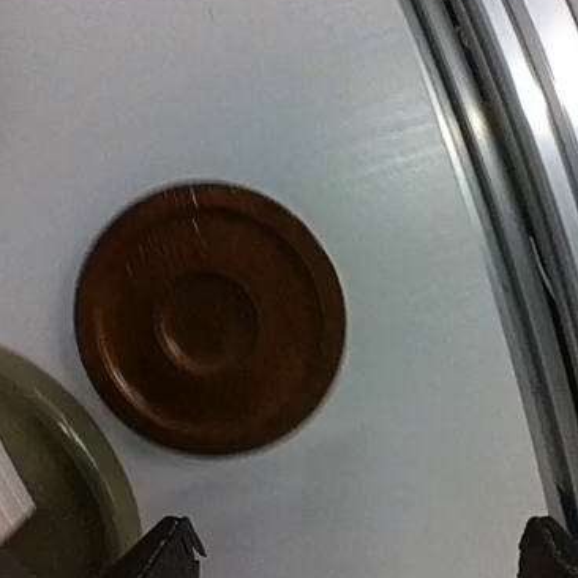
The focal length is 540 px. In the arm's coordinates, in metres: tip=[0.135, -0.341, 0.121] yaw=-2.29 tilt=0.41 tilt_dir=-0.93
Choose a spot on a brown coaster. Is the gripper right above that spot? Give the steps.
Brown coaster: pixel (210, 311)
Spot straight below the gripper: (335, 389)
Offset right in the picture: about -0.048 m
Offset up in the picture: about 0.032 m
Picture right, in the arm's axes = (cos(yaw), sin(yaw)) = (cos(-2.29), sin(-2.29)) = (-0.659, -0.752)
Picture up, in the arm's axes = (-sin(yaw), cos(yaw)) = (0.752, -0.659)
Move = offset right * picture right + offset up * picture up = -0.048 * (-0.659, -0.752) + 0.032 * (0.752, -0.659) = (0.056, 0.015) m
Goal = tip + move = (0.135, -0.341) + (0.056, 0.015) = (0.191, -0.326) m
Distance to move = sqrt(0.056^2 + 0.015^2) = 0.058 m
Lined up (within 0.02 m)? 0.058 >= 0.02, so no
